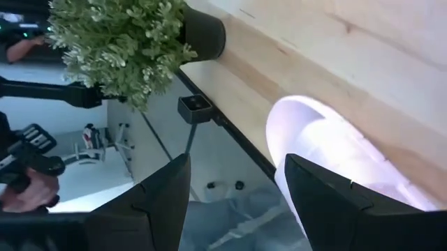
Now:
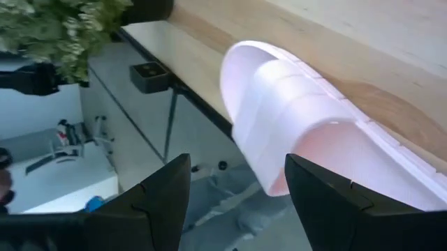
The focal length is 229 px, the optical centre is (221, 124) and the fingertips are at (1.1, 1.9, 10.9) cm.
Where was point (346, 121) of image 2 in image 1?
[389, 185]
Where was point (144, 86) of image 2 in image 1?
[190, 118]
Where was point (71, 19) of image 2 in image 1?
[149, 68]
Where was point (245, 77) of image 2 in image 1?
[291, 128]
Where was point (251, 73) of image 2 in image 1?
[297, 127]
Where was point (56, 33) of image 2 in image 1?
[134, 77]
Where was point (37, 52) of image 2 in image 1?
[111, 89]
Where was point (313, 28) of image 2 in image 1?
[359, 93]
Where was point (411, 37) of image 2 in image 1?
out of view
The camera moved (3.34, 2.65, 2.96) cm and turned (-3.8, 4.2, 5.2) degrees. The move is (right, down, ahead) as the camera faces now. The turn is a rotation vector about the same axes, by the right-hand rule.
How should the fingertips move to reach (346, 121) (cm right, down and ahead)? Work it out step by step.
In image 1: (389, 185)
Lens distortion: small
With the camera's turn undone = (389, 185) rotated by (3.8, -4.2, -5.2) degrees = (366, 153)
Shift in y = 153 - 121 = 32 px
Pixels from centre = 153 - 124 = 29 px
Depth = (focal length × move down - pixels from centre × move ahead) / shift = (229 × 2.65 - 29 × 2.96) / 32 = (606.85 - 85.84) / 32 = 521.01 / 32 = 16.3 cm
Right of the camera = (x - centre x) × depth / focal length = (346 - 221) × 16.3 / 229 = 8.9 cm
Down from the camera = (y - centre y) × depth / focal length = (121 - 124) × 16.3 / 229 = -0.2 cm
From the fingertips = (right, down, depth) - fingertips = (8.9, -0.2, 16.3) - (1.1, 1.9, 10.9) = (7.8, -2.1, 5.4) cm
Would closing now pinch that exact spot? no
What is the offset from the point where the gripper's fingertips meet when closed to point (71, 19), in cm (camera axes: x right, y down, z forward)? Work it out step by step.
In image 1: (149, 68)
Lens distortion: small
With the camera's turn undone = (149, 68) rotated by (3.8, -4.2, -5.2) degrees = (123, 58)
Shift in x = 123 - 71 = 52 px
Pixels from centre = 123 - 221 = -98 px
Depth = (focal length × move right - pixels from centre × move ahead) / shift = (229 × 3.34 - (-98) × 2.96) / 52 = (764.86 - (-290.08)) / 52 = 1054.94 / 52 = 20.3 cm
Right of the camera ≈ -13.5 cm
Down from the camera ≈ -9.5 cm
From the fingertips = (right, down, depth) - fingertips = (-13.5, -9.5, 20.3) - (1.1, 1.9, 10.9) = (-14.6, -11.4, 9.4) cm
Would closing now pinch that exact spot? no
